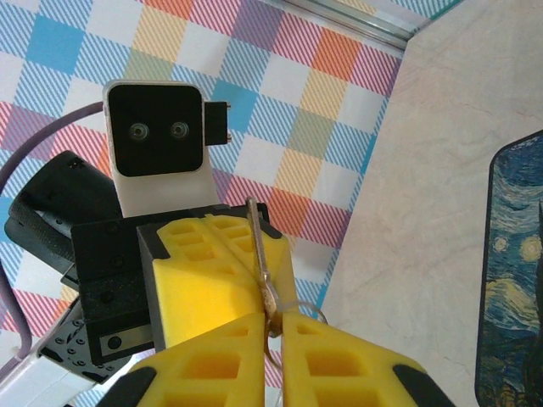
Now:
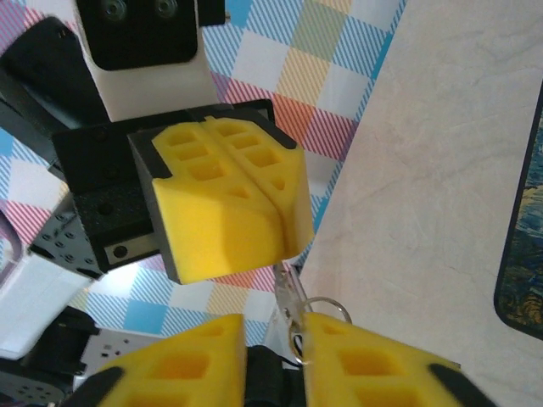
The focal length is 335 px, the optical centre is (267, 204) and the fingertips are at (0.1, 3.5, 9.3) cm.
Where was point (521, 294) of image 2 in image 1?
[497, 385]
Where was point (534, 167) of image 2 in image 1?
[492, 262]
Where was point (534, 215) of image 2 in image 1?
[497, 307]
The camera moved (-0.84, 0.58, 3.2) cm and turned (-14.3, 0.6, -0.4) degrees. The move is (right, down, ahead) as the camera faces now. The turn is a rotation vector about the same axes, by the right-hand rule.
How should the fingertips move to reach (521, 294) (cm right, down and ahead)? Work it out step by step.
Match in image 1: (497, 385)
Lens distortion: small
Without the rotation = (497, 385) rotated by (14.3, -0.6, 0.4) degrees = (470, 289)
Disparity in x = 470 - 521 = -51 px
Pixels from centre = 470 - 267 = 203 px
Depth = (focal length · move right - pixels from centre · move ahead) / disparity = (335 · (-0.84) - 203 · 3.2) / (-51) = (-281.4 - 649.6) / (-51) = -931 / (-51) = 18.3 cm
Right of the camera ≈ 14.1 cm
Down from the camera ≈ 5.0 cm
Offset = (right, down, depth) - fingertips = (14.1, 5.0, 18.3) - (0.1, 3.5, 9.3) = (14.0, 1.5, 9.0) cm
Between the fingers? no
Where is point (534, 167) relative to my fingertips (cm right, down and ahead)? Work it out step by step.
Match in image 1: (492, 262)
Lens distortion: small
Without the rotation = (492, 262) rotated by (14.3, -0.6, 0.4) degrees = (484, 179)
Disparity in x = 484 - 534 = -50 px
Pixels from centre = 484 - 267 = 217 px
Depth = (focal length · move right - pixels from centre · move ahead) / disparity = (335 · (-0.84) - 217 · 3.2) / (-50) = (-281.4 - 694.4) / (-50) = -975.8 / (-50) = 19.5 cm
Right of the camera ≈ 15.8 cm
Down from the camera ≈ -2.2 cm
Offset = (right, down, depth) - fingertips = (15.8, -2.2, 19.5) - (0.1, 3.5, 9.3) = (15.7, -5.7, 10.2) cm
Between the fingers? no
